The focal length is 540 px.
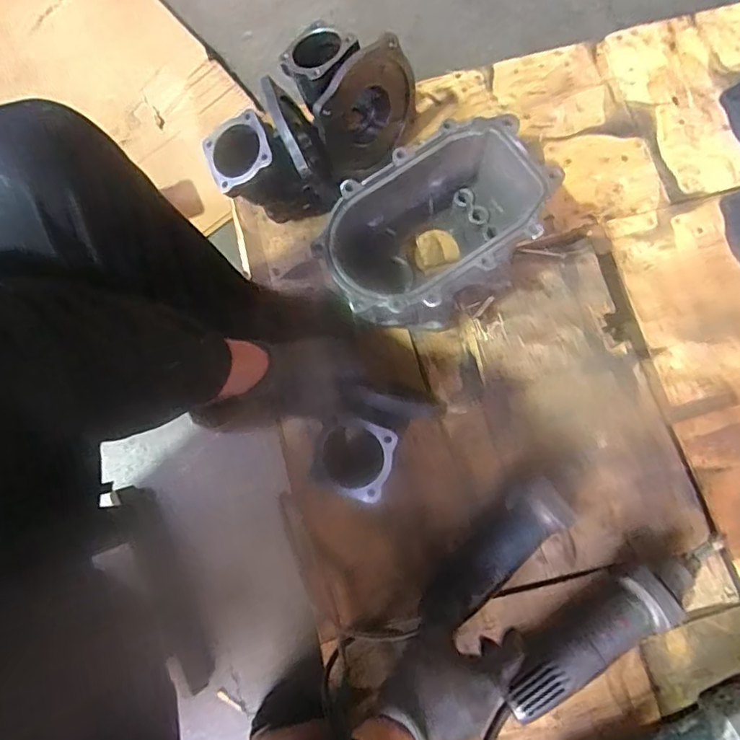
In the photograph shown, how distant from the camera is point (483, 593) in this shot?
0.598m

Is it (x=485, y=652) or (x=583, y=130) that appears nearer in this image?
(x=485, y=652)

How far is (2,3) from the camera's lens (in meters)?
0.954

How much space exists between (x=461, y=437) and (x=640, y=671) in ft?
1.031

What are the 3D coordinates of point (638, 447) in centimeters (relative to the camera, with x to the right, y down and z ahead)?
(32.1, 9.3, 64.7)

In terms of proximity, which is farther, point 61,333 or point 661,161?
point 661,161

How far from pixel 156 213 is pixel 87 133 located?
0.312 ft

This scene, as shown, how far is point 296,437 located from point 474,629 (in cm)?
29.3

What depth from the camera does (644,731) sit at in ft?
1.810

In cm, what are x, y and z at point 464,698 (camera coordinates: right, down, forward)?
(9.6, 33.5, 55.1)

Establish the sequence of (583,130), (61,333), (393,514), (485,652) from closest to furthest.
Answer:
(61,333) < (485,652) < (393,514) < (583,130)

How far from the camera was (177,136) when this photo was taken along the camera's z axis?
899mm

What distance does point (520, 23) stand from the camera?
924mm

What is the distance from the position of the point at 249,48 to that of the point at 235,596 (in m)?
0.895

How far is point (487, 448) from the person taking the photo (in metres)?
0.666

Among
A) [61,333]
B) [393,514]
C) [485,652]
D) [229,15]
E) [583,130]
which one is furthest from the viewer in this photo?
[229,15]

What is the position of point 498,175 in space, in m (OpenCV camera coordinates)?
(0.152, -0.230, 0.639)

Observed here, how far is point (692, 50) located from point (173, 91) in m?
0.779

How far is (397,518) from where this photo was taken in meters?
0.651

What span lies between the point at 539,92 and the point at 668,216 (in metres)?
0.246

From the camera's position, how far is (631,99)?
2.425 ft

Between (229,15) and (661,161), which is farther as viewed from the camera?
(229,15)

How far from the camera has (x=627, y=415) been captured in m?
0.660
